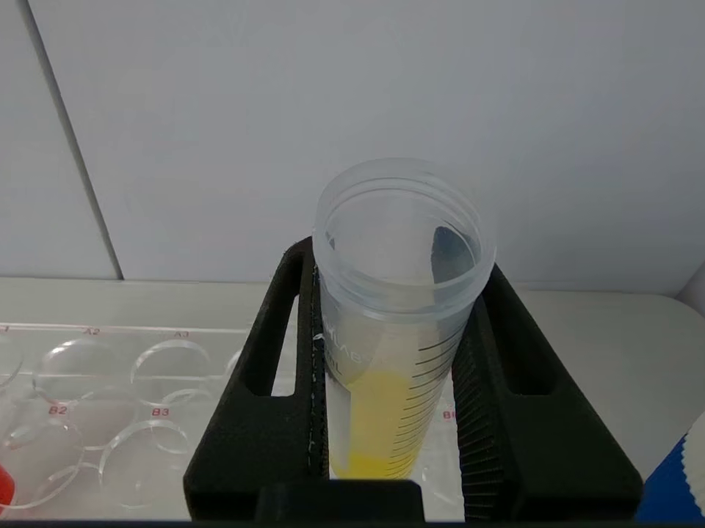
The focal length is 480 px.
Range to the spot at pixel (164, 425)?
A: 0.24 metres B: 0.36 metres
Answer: A: 0.24 metres
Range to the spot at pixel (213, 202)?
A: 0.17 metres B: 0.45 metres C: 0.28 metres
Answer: C: 0.28 metres
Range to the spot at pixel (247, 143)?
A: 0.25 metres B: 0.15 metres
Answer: A: 0.25 metres
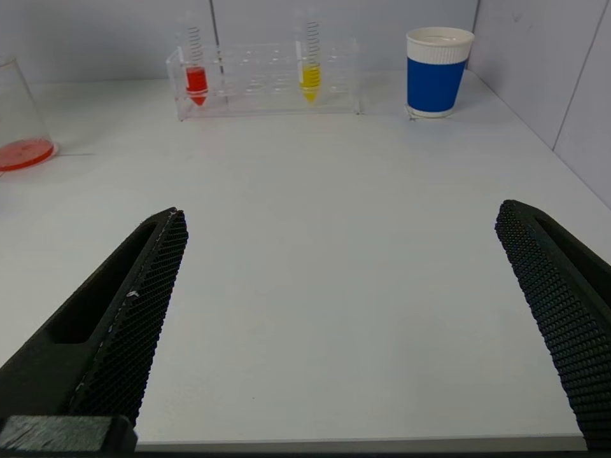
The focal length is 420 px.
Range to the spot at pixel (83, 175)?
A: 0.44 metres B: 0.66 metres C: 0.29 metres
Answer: A: 0.44 metres
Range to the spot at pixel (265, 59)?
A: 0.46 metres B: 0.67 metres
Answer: B: 0.67 metres
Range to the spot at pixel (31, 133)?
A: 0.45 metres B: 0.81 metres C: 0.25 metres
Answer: A: 0.45 metres
